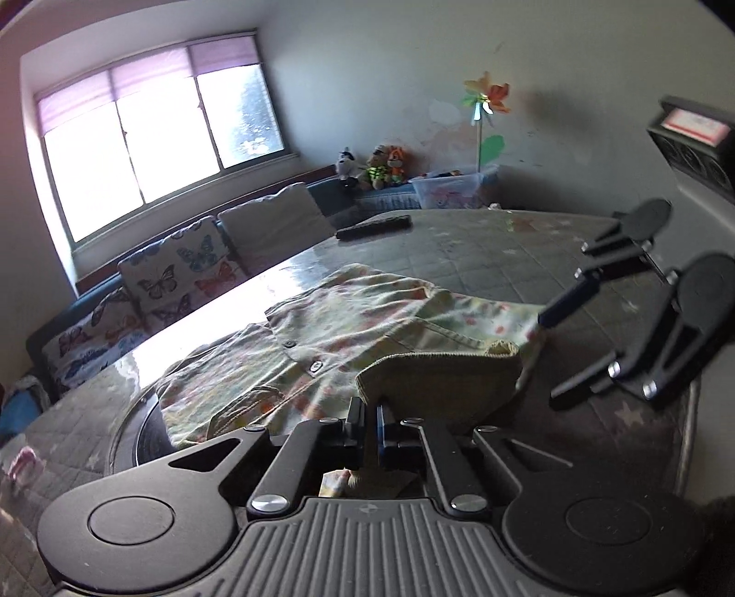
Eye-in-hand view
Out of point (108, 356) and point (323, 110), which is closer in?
point (108, 356)
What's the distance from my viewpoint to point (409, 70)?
1.58 m
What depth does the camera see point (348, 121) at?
2.15 m
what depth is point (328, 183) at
2.16 m
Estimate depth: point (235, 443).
0.09 m
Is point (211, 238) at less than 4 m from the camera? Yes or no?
yes
